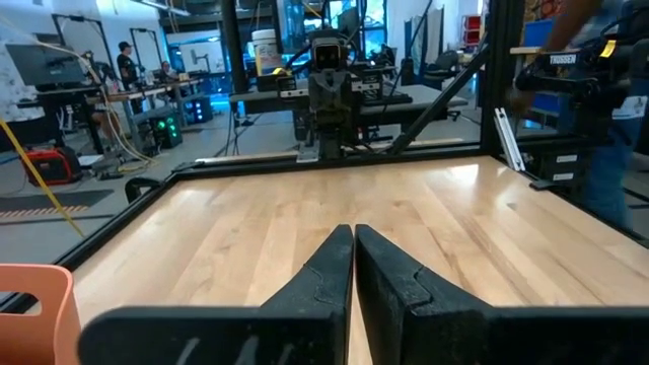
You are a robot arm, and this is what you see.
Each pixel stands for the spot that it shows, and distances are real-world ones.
How much is the distance from the spot at pixel 386,192 to the spot at pixel 160,151? Answer in a sentence.
Answer: That's roughly 4.515 meters.
ok so the spot at pixel 63,115 and the spot at pixel 386,192, which one is further away from the camera in this shot
Answer in a sentence.
Answer: The spot at pixel 63,115 is the more distant one.
Estimate how far the spot at pixel 169,258 lies from the spot at pixel 63,115 in the physical scene. Tell me briefly.
Answer: Best guess: 4.611 meters.
